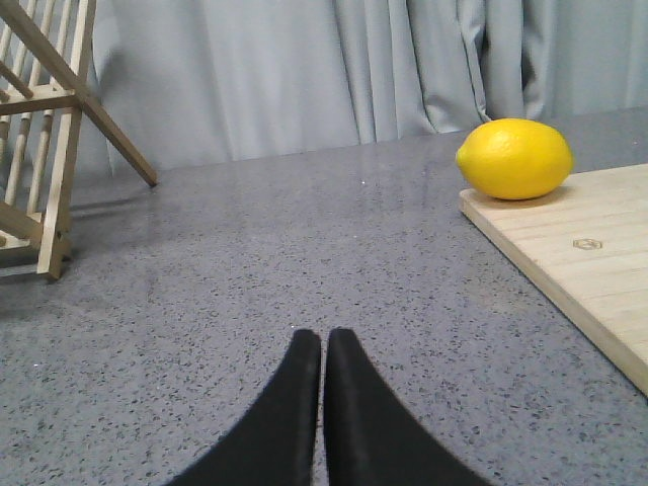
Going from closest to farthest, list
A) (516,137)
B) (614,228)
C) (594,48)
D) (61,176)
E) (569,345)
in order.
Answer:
1. (569,345)
2. (614,228)
3. (516,137)
4. (61,176)
5. (594,48)

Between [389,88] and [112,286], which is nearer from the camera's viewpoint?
[112,286]

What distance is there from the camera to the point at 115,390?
10.79 inches

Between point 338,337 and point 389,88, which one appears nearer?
point 338,337

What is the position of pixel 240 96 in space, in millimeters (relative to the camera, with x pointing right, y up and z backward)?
(-127, 189, -751)

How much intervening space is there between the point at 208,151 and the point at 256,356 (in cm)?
53.0

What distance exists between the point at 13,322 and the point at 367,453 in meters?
0.38

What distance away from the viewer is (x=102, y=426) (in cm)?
24.9

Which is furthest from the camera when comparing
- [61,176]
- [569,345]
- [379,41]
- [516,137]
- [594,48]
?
[594,48]

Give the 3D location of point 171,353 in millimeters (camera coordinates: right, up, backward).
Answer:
(-92, -79, -300)

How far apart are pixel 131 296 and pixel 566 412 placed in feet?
0.98

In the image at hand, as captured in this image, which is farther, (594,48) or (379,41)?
(594,48)

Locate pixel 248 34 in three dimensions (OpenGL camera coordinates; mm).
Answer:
(-110, 271, -725)

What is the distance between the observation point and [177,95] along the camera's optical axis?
2.386 feet

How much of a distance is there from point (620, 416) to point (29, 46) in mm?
484

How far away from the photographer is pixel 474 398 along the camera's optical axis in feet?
0.77

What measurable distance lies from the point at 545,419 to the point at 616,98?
27.83 inches

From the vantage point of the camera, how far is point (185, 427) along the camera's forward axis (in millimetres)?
241

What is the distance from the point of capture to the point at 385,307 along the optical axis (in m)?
0.32

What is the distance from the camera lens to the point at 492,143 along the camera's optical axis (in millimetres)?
377

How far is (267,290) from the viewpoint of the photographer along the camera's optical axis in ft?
1.18

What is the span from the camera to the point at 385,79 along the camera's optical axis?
2.385 feet

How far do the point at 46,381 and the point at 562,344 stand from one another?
0.941 ft
